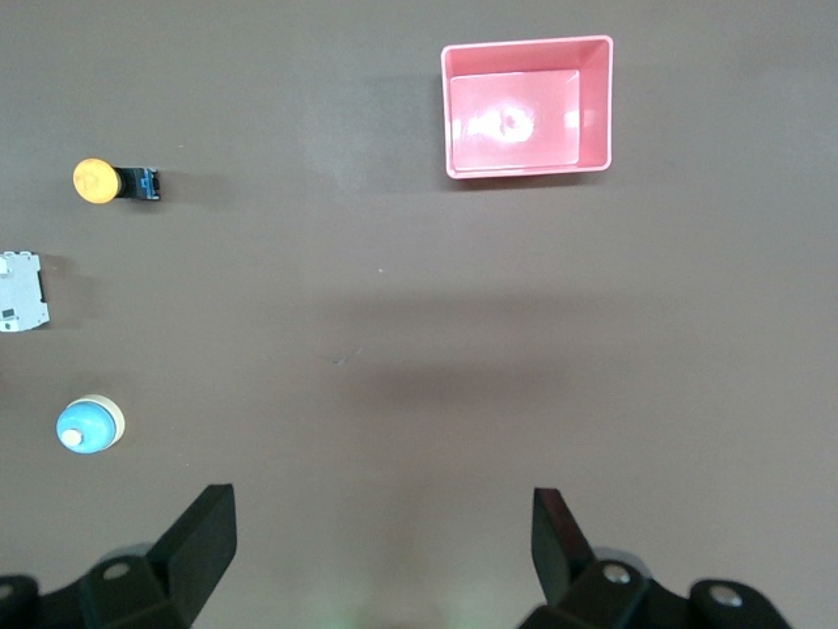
Q: Do you need to move left to be aligned with the pink box at pixel (524, 105)? (Y/N)
A: N
Q: With depth held fixed, what translation aligns the gripper with the yellow button at pixel (98, 181) (meters)? Count right and down as positive.
A: [-0.273, -0.146]
Q: What is the distance between the camera and the yellow button at pixel (98, 181) (meters)?
A: 0.444
Q: What's the image-vertical offset of the pink box at pixel (524, 105) from the gripper's line in the wrist camera (meters)? Use signs: + is down.
A: -0.227
Q: Report the distance the pink box at pixel (524, 105) lies ahead of the fingertips along the gripper's heading. Measure in meters.
A: 0.360
